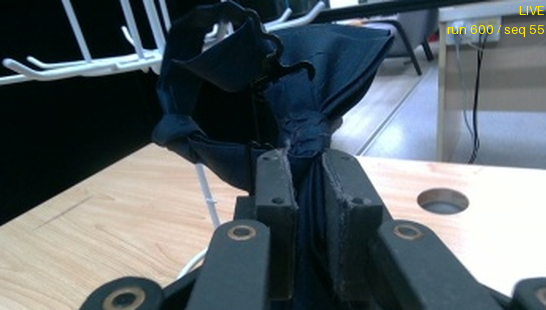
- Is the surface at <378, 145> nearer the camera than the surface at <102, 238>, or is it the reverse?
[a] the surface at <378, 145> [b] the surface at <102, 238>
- b
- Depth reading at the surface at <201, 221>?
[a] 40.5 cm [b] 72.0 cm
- a
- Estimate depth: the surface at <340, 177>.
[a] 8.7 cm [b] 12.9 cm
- a
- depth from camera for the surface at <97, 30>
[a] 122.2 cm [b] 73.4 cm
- a
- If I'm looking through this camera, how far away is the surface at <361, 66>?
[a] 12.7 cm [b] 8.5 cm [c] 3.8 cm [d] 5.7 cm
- a
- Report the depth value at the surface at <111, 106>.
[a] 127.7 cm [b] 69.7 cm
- a
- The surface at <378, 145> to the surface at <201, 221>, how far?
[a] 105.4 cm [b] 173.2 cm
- b
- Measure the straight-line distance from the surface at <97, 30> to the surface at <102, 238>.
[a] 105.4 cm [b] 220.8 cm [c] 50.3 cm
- a
